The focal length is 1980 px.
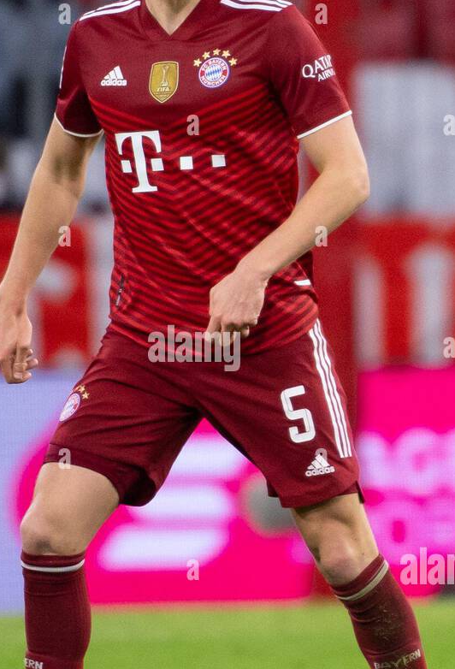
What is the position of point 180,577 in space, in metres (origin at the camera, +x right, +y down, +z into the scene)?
(-0.23, 1.18, 9.61)

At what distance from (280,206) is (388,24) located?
288 inches

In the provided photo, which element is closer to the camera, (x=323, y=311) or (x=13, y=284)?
(x=13, y=284)

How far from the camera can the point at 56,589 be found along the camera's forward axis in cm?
481

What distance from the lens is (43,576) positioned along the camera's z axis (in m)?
4.81

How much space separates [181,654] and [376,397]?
2.02 metres

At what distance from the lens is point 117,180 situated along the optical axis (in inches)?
193

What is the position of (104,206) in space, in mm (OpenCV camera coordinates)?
(-690, -719, 11139)

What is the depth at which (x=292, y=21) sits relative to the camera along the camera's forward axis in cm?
476

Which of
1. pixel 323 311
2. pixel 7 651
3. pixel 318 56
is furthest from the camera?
pixel 323 311

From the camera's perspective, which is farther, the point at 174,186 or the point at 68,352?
the point at 68,352

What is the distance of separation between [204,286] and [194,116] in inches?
16.2

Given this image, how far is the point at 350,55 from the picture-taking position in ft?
32.9

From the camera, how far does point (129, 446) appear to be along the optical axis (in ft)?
15.7

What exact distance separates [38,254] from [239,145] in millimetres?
641

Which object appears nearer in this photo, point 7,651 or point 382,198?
point 7,651

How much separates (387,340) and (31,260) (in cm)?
591

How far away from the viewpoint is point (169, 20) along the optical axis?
4904mm

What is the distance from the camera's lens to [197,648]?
8.50 meters

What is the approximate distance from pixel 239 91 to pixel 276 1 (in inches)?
10.0

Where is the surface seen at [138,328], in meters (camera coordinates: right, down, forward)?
(-0.22, -0.02, 4.89)

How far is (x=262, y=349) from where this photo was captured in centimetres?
481

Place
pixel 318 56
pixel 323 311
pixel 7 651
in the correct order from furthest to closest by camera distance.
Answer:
pixel 323 311, pixel 7 651, pixel 318 56
